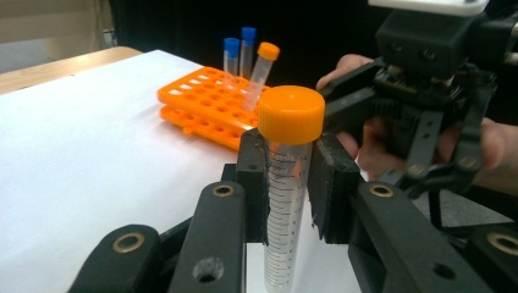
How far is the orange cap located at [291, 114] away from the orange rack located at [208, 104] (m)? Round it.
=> approx 0.26 meters
